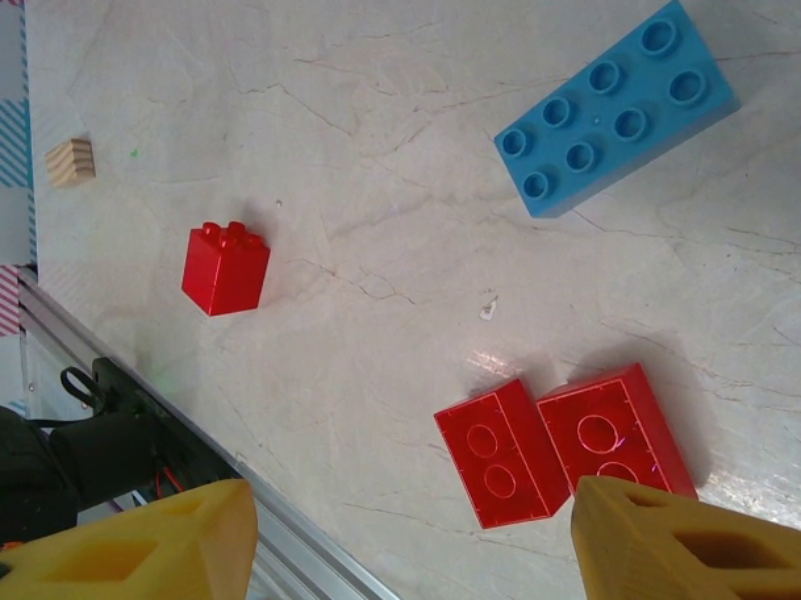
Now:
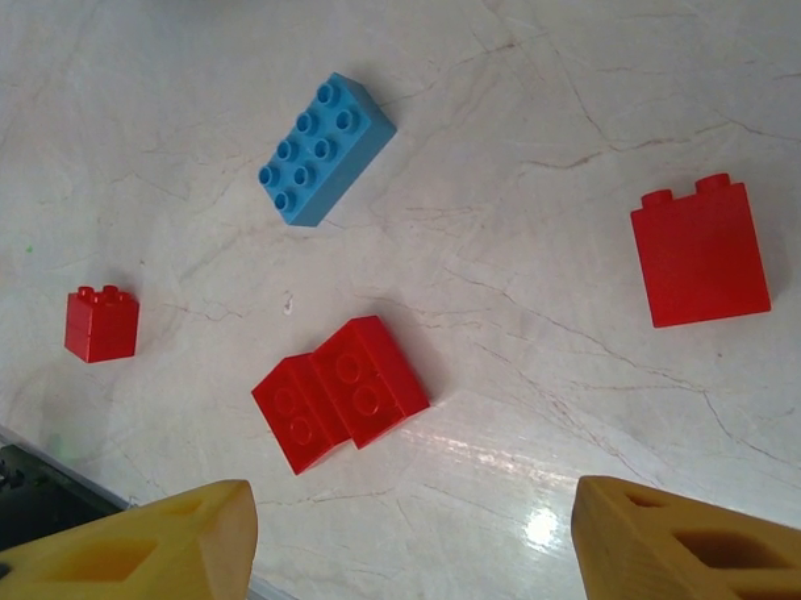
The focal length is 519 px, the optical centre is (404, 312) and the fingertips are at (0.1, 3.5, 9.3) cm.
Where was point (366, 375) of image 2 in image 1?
[625, 451]
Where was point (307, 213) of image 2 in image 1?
[564, 205]
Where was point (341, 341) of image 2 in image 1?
[597, 399]
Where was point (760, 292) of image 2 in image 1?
out of view
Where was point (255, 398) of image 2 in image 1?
[439, 422]
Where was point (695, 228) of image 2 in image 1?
out of view
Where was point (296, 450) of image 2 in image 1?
[489, 500]
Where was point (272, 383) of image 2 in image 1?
[469, 414]
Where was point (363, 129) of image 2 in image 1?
[711, 103]
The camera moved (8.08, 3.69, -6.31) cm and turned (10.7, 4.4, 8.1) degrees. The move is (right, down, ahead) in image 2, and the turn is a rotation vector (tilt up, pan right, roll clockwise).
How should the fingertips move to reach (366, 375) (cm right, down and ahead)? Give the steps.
Same point in image 1: (625, 451)
Lens distortion: small
Without the rotation = (625, 451) rotated by (-10.7, -4.4, -8.1) degrees = (616, 523)
Parallax in x = 616 - 366 = 250 px
Pixels from centre = 616 - 404 = 212 px
Depth = (focal length * move right - pixels from centre * move ahead) / parallax = (519 * 8.08 - 212 * (-6.31)) / 250 = (4193.52 - (-1337.72)) / 250 = 5531.24 / 250 = 22.1 cm
Right of the camera = (x - centre x) * depth / focal length = (366 - 404) * 22.1 / 519 = -1.6 cm
Down from the camera = (y - centre y) * depth / focal length = (375 - 312) * 22.1 / 519 = 2.7 cm
Offset = (right, down, depth) - fingertips = (-1.6, 2.7, 22.1) - (0.1, 3.5, 9.3) = (-1.7, -0.8, 12.8) cm
If I closed now, would that point be between the fingertips? no
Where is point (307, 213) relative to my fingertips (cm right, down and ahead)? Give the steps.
Same point in image 1: (564, 205)
Lens distortion: small
Without the rotation = (564, 205) rotated by (-10.7, -4.4, -8.1) degrees = (509, 287)
Parallax in x = 509 - 307 = 202 px
Pixels from centre = 509 - 404 = 105 px
Depth = (focal length * move right - pixels from centre * move ahead) / parallax = (519 * 8.08 - 105 * (-6.31)) / 202 = (4193.52 - (-662.55)) / 202 = 4856.07 / 202 = 24.0 cm
Right of the camera = (x - centre x) * depth / focal length = (307 - 404) * 24.0 / 519 = -4.5 cm
Down from the camera = (y - centre y) * depth / focal length = (213 - 312) * 24.0 / 519 = -4.6 cm
Offset = (right, down, depth) - fingertips = (-4.5, -4.6, 24.0) - (0.1, 3.5, 9.3) = (-4.6, -8.1, 14.7) cm
If I closed now, would that point be between the fingertips? no
